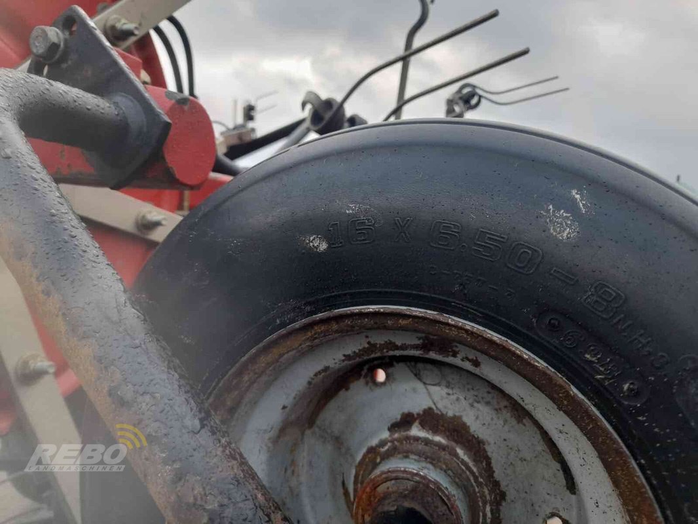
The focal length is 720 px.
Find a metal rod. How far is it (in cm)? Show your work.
Pixel: (412, 54)
Opposite edges: (325, 118), (497, 9)
Span in pixels = √((497 - 325)² + (118 - 9)²) = 204 px
Physical span ≈ 26.9 cm
Distance from the camera = focal length · physical span / span in pixels = 720 · 26.9 / 204 = 94.9 cm
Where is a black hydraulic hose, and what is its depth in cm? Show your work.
Pixel: (186, 52)
Opposite edges: (173, 16), (196, 97)
Span in pixels = √((196 - 173)² + (97 - 16)²) = 84 px
Physical span ≈ 13.1 cm
Distance from the camera = focal length · physical span / span in pixels = 720 · 13.1 / 84 = 112.3 cm
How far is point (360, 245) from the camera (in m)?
0.593
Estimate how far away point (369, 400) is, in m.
0.652
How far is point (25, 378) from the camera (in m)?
0.823
